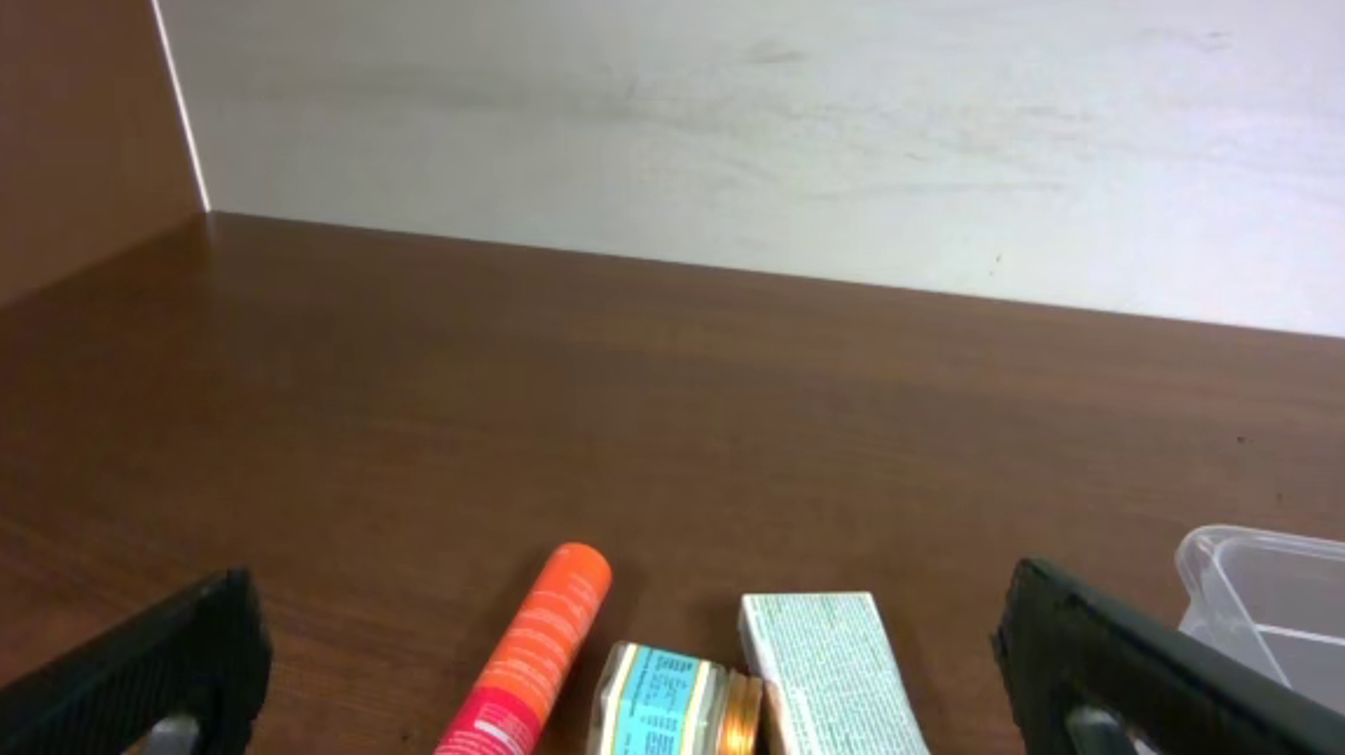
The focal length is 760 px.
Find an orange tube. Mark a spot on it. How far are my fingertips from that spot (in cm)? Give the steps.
Where the fingertips would meet: at (634, 605), depth ≈ 9.5 cm
Orange tube: at (511, 700), depth ≈ 24.7 cm
Forward = object depth - fingertip depth = 24.7 - 9.5 = 15.2 cm
Right of the fingertips ≈ -4.2 cm
Down from the fingertips ≈ 8.5 cm
Straight-line distance = sqrt(forward^2 + right^2 + down^2) = sqrt(15.2^2 + (-4.2)^2 + 8.5^2) = 17.9 cm
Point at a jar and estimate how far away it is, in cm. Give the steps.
Position in the image: (677, 707)
Edges: (595, 698), (761, 698)
Apparent span = 761 - 595 = 166 px
True span ≈ 5.4 cm
Distance from the camera = focal length * true span / apparent span = 760 * 5.4 / 166 = 24.7 cm
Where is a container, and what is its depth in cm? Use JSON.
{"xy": [1285, 590], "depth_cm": 27.7}
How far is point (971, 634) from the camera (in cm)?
31.2
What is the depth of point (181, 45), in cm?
65.0
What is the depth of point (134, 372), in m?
0.471
